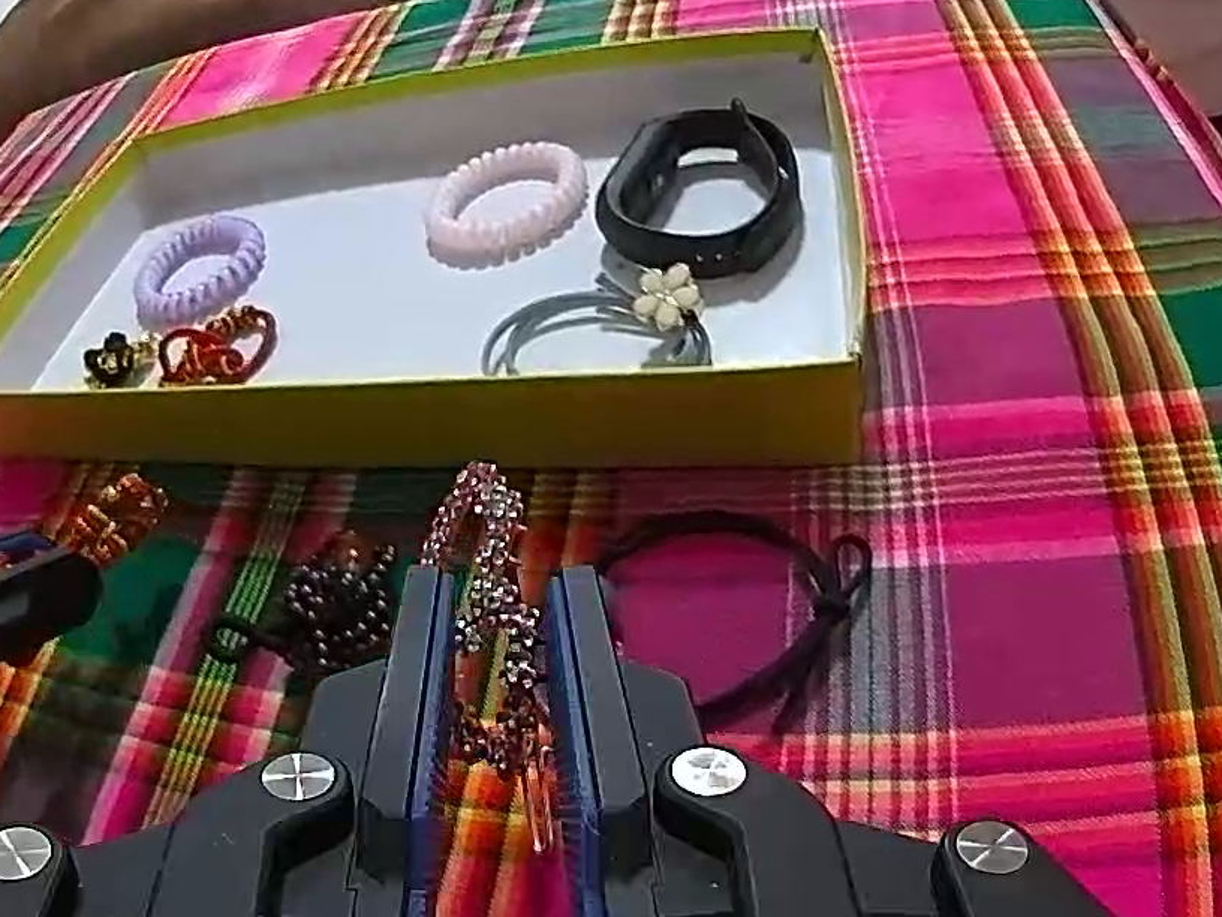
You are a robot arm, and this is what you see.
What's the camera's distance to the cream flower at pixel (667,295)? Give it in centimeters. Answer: Looking through the camera, the cream flower at pixel (667,295) is about 22.1 cm away.
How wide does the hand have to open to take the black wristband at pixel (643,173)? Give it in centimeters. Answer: The width of the black wristband at pixel (643,173) is 5.8 cm.
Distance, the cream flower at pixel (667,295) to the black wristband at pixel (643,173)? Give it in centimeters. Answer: The cream flower at pixel (667,295) and the black wristband at pixel (643,173) sit about 5.6 cm from each other.
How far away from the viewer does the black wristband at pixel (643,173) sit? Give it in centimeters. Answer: The estimated depth of the black wristband at pixel (643,173) from the camera is 26.1 cm.
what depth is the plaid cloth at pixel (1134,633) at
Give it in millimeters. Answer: The distance from the camera to the plaid cloth at pixel (1134,633) is 141 mm.
